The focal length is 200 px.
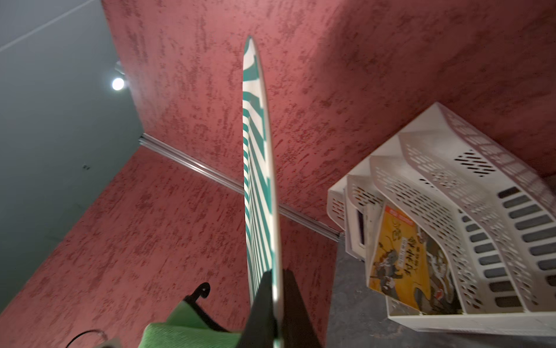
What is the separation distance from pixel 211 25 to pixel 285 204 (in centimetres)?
68.9

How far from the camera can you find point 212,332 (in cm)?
22.0

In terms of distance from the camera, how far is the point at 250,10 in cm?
32.4

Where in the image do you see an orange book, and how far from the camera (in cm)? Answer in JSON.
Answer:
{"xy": [399, 256], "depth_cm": 41.3}

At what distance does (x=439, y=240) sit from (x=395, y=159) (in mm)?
180

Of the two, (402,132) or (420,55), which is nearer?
(420,55)

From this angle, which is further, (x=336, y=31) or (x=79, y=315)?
(x=79, y=315)

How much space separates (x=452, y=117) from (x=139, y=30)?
0.64 meters

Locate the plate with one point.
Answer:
(256,180)

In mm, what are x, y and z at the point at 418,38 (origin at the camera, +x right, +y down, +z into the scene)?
(210, -188, 293)

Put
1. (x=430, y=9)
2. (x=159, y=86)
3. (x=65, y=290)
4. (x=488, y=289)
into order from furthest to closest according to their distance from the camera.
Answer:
(x=65, y=290) → (x=159, y=86) → (x=488, y=289) → (x=430, y=9)

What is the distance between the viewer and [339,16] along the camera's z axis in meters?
0.30

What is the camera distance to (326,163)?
0.59 metres

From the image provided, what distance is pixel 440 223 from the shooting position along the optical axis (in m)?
0.46

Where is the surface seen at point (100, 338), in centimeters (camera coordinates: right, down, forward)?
(-51.3, 44.2, 57.1)

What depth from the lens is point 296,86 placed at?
413 millimetres

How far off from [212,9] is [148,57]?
23.6 cm

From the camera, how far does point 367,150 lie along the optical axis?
19.69 inches

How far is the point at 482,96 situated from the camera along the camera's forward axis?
1.081 ft
